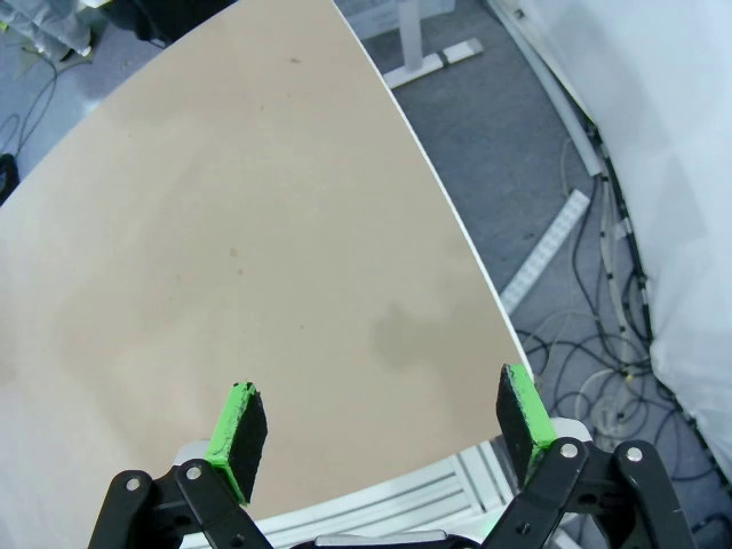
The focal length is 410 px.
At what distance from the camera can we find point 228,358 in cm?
43.3

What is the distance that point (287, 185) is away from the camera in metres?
0.422

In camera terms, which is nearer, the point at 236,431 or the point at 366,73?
the point at 236,431

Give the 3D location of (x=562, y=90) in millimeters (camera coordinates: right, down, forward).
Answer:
(600, -589, 1081)

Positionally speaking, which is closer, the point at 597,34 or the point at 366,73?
the point at 366,73

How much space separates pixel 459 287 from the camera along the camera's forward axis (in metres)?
0.399

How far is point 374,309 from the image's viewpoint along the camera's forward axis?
0.411m

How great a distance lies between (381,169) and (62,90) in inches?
83.30

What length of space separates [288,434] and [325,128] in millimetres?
330

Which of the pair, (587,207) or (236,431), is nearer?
(236,431)

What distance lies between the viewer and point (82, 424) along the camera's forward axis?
1.536ft

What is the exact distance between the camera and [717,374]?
79.6cm

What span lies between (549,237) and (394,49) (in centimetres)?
82.2

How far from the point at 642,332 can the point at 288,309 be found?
111.4cm

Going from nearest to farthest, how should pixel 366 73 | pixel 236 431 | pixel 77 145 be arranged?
pixel 236 431, pixel 366 73, pixel 77 145

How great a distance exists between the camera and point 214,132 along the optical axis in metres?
0.435

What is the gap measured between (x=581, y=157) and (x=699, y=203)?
44.3 cm

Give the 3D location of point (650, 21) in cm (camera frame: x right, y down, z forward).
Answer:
(61.3, -56.6, 61.0)

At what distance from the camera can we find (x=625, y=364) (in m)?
1.063

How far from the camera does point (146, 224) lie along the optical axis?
44.8cm

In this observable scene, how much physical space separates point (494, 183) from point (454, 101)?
0.284m

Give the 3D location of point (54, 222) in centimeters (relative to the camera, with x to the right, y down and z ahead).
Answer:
(-45.3, -8.7, 47.5)

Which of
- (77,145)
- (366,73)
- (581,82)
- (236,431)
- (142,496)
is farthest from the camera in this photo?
(581,82)
